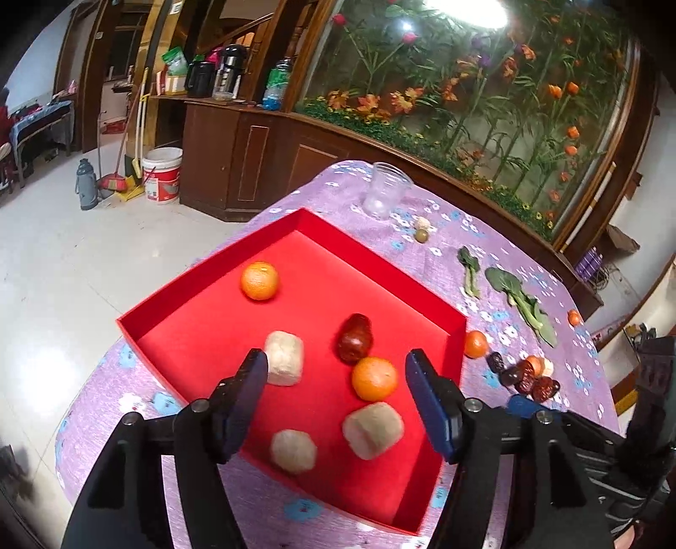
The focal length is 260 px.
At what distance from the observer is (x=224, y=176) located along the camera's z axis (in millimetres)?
1320

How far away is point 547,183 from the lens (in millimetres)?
1075

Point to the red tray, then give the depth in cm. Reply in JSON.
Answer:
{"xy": [211, 270], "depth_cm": 20.1}

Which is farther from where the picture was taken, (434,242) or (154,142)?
(154,142)

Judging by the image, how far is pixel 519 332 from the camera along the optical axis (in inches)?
13.59

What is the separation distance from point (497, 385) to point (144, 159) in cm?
204.4

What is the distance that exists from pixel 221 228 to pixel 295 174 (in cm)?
56.0

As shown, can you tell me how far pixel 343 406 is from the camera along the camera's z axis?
0.598 feet

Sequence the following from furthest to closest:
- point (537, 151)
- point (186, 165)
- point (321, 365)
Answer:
1. point (186, 165)
2. point (537, 151)
3. point (321, 365)

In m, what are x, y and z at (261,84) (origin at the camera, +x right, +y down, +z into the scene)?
(-0.421, -1.110, 1.076)

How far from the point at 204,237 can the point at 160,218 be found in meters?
0.38

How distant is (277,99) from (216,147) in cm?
43.8

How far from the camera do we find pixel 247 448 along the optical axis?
13.5 centimetres

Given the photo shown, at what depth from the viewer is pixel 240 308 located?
208mm

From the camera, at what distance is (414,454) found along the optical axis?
6.64 inches

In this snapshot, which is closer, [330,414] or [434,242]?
[330,414]

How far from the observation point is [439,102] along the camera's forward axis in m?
1.01

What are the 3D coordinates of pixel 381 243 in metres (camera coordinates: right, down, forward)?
(0.067, -0.063, 0.386)
